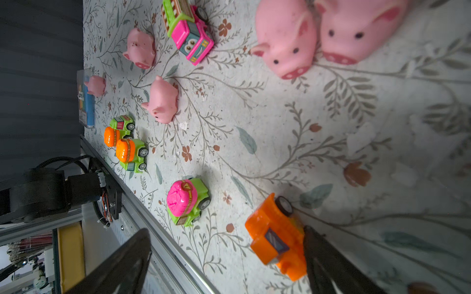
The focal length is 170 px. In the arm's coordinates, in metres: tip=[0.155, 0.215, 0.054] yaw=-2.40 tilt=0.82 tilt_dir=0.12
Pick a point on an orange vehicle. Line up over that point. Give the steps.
Orange vehicle: at (275, 230)
Spot straight below the gripper: (243, 224)
Error right in the image: about 0.022 m
Error up in the image: about 0.004 m
Image right, in the arm's axes = (cos(yaw), sin(yaw)) = (cos(-2.40), sin(-2.40)) = (-0.737, -0.675)
Image up, in the arm's axes = (-sin(yaw), cos(yaw)) = (0.675, -0.737)
Move = error right * image right + error up * image up = 0.022 * (-0.737, -0.675) + 0.004 * (0.675, -0.737) = (-0.014, -0.018) m
New position = tip + move = (0.155, 0.215) + (-0.014, -0.018) = (0.141, 0.197) m
Distance to move = sqrt((-0.014)^2 + (-0.018)^2) = 0.023 m
Lined up to begin with (within 0.02 m)? 0.023 >= 0.02, so no
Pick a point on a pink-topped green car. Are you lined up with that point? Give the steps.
Pink-topped green car: at (189, 199)
Spot straight below the gripper: (243, 224)
Error right in the image: about -0.058 m
Error up in the image: about 0.002 m
Image right, in the arm's axes = (cos(yaw), sin(yaw)) = (cos(-2.40), sin(-2.40)) = (-0.737, -0.675)
Image up, in the arm's axes = (-sin(yaw), cos(yaw)) = (0.675, -0.737)
Move = error right * image right + error up * image up = -0.058 * (-0.737, -0.675) + 0.002 * (0.675, -0.737) = (0.044, 0.038) m
New position = tip + move = (0.155, 0.215) + (0.044, 0.038) = (0.199, 0.253) m
Distance to move = sqrt(0.044^2 + 0.038^2) = 0.058 m
Lined up (within 0.02 m)? 0.058 >= 0.02, so no
